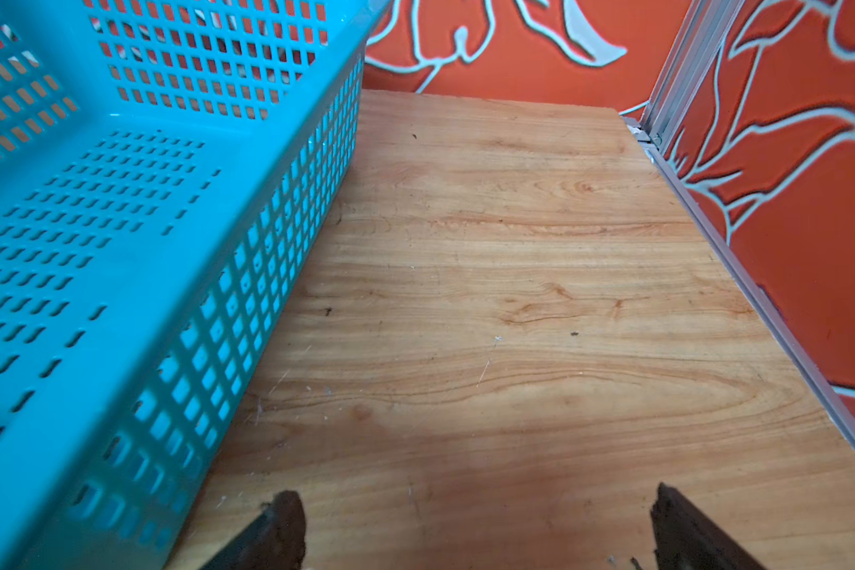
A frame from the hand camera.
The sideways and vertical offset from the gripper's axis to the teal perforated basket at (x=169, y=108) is 9.5 inches to the left and 3.4 inches up.
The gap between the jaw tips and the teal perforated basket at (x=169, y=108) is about 14.3 inches.
